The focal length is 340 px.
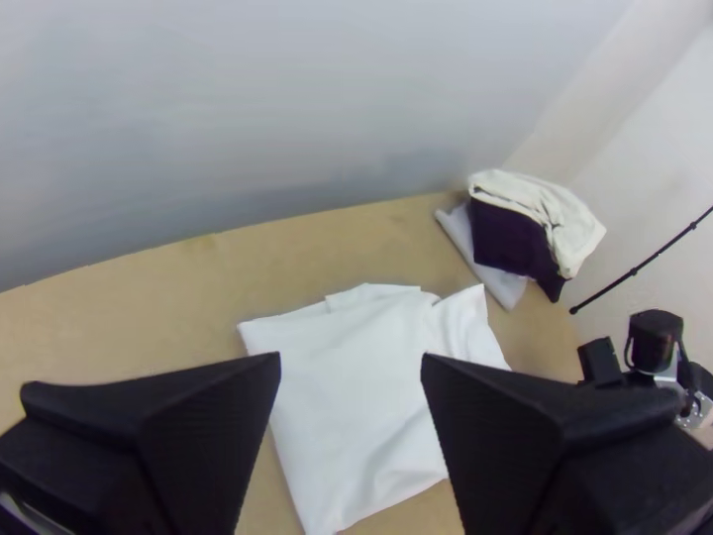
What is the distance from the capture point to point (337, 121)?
51.8 centimetres

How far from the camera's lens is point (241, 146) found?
0.462m

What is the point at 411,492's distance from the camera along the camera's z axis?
1.052ft

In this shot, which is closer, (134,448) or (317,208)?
(134,448)

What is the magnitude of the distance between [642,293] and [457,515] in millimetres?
1357

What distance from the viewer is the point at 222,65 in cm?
33.4

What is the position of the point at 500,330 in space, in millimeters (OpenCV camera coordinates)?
(234, 101, 513)

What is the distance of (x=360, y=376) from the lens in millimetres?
354

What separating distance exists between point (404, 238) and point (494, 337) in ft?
0.677

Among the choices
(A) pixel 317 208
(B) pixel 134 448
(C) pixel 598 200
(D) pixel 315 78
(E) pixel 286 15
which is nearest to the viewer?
(B) pixel 134 448

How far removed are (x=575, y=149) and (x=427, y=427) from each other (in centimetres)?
133.2

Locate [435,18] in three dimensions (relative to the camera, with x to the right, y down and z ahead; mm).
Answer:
(119, -372, 401)

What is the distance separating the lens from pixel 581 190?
56.09 inches

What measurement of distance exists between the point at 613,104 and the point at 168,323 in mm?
1530

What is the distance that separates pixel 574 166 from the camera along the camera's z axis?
1.338 meters

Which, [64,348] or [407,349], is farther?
[407,349]

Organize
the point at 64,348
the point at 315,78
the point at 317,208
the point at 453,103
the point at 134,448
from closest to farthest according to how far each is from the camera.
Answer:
the point at 134,448 → the point at 64,348 → the point at 315,78 → the point at 453,103 → the point at 317,208

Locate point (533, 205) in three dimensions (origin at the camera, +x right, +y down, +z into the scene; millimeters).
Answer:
(301, -106, 520)

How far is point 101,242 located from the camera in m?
0.439

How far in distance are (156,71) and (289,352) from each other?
350 mm

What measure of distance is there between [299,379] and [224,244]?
0.193 meters

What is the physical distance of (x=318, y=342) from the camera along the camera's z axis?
1.162 ft

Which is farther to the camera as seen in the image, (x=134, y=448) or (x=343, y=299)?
(x=343, y=299)
